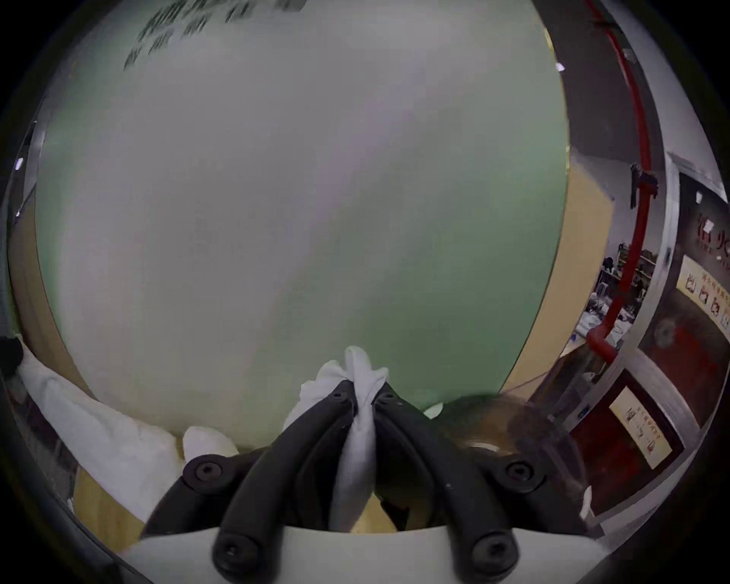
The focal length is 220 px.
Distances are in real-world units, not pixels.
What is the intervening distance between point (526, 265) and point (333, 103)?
33.8 centimetres

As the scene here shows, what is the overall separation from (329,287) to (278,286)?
0.06 metres

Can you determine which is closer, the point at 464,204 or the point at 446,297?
the point at 464,204

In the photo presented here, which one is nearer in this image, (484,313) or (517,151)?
(517,151)

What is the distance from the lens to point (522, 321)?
12.90 inches

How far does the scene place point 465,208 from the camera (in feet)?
0.74

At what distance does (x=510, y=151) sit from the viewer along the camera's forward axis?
20.0 centimetres

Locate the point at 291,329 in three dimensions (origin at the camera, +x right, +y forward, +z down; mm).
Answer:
(-89, 247, 45)

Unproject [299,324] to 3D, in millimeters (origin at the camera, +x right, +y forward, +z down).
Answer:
(-78, 246, 39)

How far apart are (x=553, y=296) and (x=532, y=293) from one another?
0.431 feet

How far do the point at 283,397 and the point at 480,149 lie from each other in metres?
0.44

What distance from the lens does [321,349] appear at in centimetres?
26.7

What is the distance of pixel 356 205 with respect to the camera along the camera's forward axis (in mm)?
205

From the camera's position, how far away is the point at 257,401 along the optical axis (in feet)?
0.96

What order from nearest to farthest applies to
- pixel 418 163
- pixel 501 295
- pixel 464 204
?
1. pixel 418 163
2. pixel 464 204
3. pixel 501 295

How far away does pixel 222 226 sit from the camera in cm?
18.4

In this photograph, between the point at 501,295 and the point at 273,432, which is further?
the point at 273,432

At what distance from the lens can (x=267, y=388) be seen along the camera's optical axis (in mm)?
282

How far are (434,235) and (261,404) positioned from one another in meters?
0.35

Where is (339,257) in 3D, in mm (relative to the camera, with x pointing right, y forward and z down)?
(-27, 223, -36)

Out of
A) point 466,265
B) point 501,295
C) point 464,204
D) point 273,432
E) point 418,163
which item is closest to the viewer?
point 418,163

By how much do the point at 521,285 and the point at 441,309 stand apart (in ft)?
0.51

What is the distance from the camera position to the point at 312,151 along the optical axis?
0.573 feet
